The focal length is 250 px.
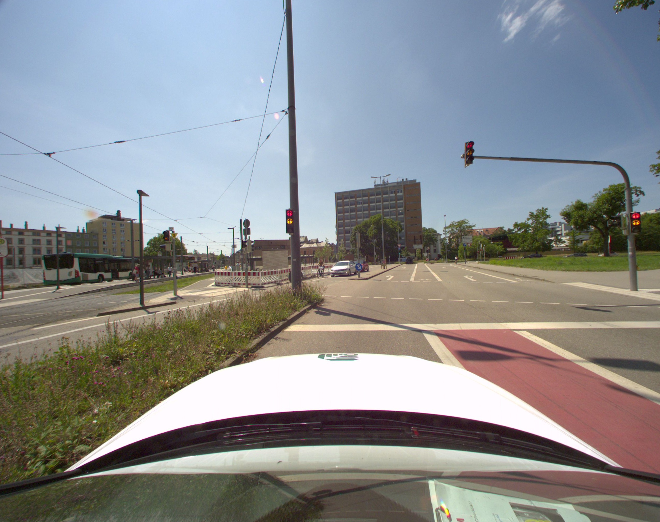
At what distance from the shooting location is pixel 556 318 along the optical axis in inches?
240

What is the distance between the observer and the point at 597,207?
3756cm

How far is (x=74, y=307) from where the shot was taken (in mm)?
10866

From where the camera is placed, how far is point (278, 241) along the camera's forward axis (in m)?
63.7

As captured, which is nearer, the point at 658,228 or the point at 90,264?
the point at 90,264

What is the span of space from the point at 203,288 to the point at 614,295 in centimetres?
2107

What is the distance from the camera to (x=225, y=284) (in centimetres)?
1767

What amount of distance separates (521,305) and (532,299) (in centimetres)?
148

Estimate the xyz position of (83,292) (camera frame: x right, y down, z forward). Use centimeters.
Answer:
(-1701, 220, 1671)

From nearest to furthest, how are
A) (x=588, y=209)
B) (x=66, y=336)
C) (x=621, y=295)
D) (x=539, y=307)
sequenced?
(x=66, y=336) → (x=539, y=307) → (x=621, y=295) → (x=588, y=209)

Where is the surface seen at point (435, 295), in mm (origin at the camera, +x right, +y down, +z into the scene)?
(4186, 1453, 10241)

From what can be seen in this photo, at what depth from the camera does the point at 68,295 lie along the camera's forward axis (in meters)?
15.6

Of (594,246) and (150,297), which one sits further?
(594,246)

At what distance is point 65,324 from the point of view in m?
7.27

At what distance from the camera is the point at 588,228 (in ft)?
128

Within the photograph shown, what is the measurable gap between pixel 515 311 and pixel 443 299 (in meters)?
2.41

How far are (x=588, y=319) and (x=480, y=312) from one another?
7.33ft

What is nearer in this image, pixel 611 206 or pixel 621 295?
pixel 621 295

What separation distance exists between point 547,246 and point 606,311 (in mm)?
87812

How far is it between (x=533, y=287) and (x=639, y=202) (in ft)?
137

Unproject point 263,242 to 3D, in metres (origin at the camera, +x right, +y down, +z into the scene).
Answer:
(-17.98, -4.20, 62.68)

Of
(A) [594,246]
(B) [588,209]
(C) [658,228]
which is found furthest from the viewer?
(C) [658,228]

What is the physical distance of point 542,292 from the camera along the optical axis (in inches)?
407
